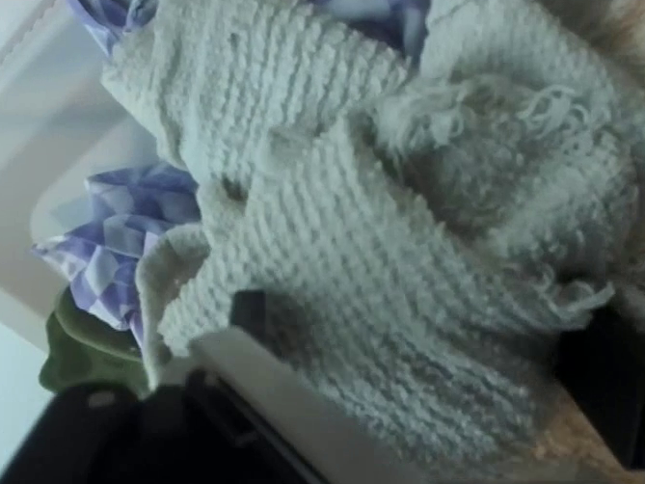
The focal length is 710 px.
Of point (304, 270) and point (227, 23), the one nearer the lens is point (304, 270).
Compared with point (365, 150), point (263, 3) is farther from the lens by 3 centimeters.
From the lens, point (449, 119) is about 13 centimeters away.
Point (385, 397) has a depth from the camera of 14 centimeters.
